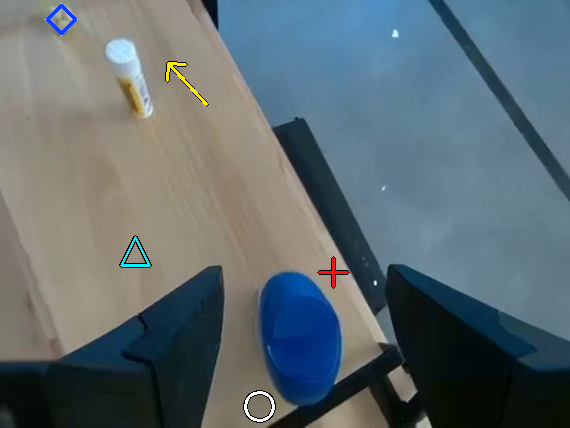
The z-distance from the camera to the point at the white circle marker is 10.4 in.
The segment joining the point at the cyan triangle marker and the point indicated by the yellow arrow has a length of 6.3 in.
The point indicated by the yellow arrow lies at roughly 12.6 in from the camera.
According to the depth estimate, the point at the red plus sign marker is 11.7 in from the camera.
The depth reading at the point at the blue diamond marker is 12.3 in.
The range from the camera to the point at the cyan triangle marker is 10.9 in.
